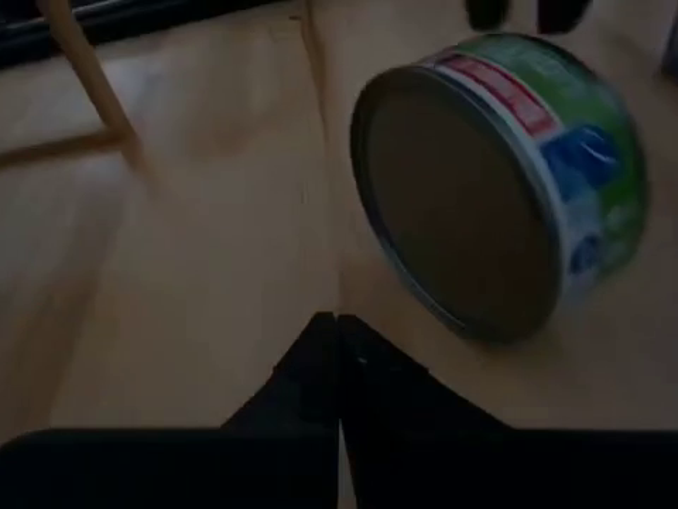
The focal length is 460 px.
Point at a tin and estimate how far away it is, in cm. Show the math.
Position in the image: (490, 184)
Opposite edges: (418, 60), (584, 287)
Size in the image = √((584 − 418)² + (287 − 60)²) = 281 px
Actual size ≈ 6.7 cm
Depth = focal length × actual size ÷ size in the image = 460 × 6.7 ÷ 281 = 11.0 cm
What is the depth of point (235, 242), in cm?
20.9
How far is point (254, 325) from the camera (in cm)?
17.3
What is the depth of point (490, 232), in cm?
11.5
